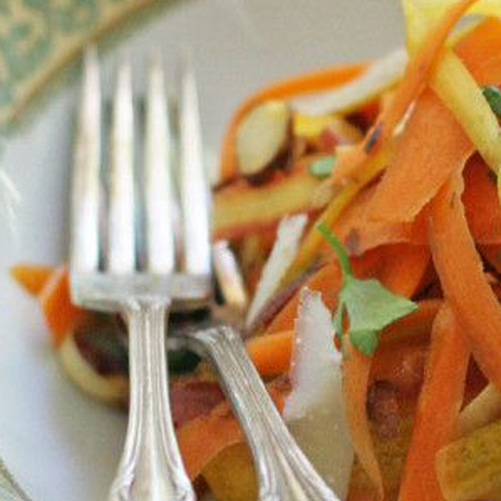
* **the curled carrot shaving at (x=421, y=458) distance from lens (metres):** 0.49
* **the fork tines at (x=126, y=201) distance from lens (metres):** 0.57
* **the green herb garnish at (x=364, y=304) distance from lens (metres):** 0.50
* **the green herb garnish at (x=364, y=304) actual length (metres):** 0.03
